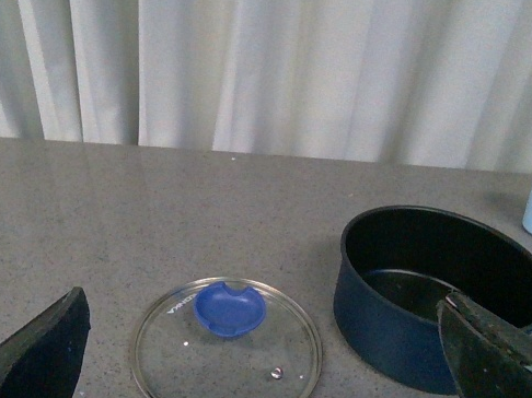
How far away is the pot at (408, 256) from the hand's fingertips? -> About 42 cm.
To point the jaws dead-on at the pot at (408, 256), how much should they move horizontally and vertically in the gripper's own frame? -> Right 20 cm / down 20 cm.
